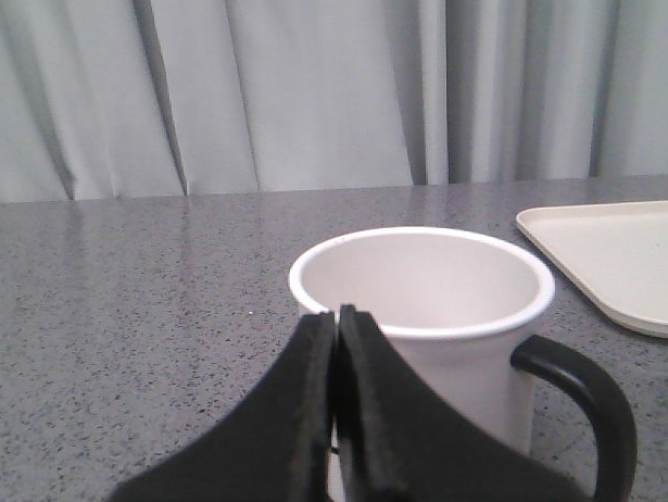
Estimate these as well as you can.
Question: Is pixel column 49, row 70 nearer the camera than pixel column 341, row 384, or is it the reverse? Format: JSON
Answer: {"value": "pixel column 341, row 384"}

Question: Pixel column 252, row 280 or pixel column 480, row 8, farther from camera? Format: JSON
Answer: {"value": "pixel column 480, row 8"}

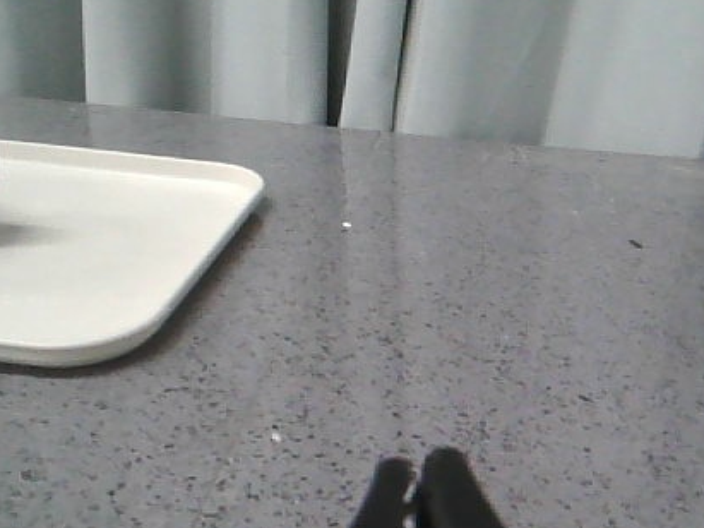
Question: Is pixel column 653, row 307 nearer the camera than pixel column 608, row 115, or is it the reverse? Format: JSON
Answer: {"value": "pixel column 653, row 307"}

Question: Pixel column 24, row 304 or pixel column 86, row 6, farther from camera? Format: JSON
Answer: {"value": "pixel column 86, row 6"}

